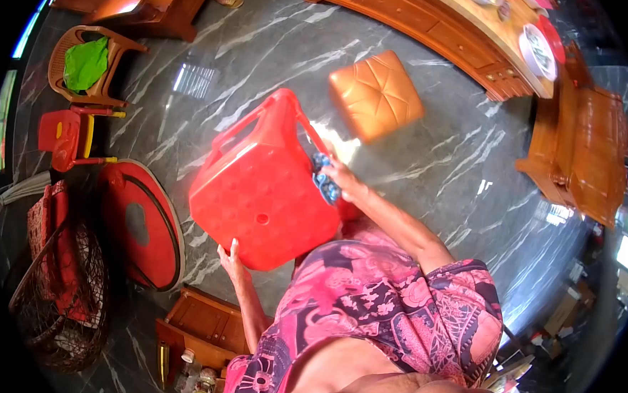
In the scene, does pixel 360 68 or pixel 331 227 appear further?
pixel 360 68

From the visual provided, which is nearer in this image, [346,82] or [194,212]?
[194,212]

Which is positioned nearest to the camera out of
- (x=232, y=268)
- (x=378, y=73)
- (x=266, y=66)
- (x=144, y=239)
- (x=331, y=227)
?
(x=232, y=268)

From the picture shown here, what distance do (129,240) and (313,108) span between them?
74.11 inches

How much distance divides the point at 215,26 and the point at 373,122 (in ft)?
4.235

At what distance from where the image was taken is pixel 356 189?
0.447 metres

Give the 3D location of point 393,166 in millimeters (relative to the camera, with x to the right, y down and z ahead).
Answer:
(455, -171, 1187)

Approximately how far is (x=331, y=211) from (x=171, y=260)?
1461mm

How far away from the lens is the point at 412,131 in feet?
3.793

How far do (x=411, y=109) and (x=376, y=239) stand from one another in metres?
0.601

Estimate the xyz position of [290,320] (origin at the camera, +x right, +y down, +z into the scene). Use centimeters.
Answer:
(-3.4, 17.9, 28.0)

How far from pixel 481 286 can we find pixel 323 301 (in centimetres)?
22.0

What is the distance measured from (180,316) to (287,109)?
4.829 ft

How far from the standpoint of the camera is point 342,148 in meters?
3.783

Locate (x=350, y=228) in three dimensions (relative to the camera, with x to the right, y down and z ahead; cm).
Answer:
(10.9, 9.5, 64.3)

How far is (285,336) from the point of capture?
25.4cm

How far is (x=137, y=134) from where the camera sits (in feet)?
3.925

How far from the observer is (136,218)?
51.13 inches

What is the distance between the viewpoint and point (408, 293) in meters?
0.262

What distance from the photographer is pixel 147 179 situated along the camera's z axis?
1233mm

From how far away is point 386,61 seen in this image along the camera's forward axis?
770 millimetres

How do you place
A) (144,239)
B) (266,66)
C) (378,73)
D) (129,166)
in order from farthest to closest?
(144,239) → (129,166) → (266,66) → (378,73)

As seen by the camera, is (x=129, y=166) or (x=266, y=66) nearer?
(x=266, y=66)
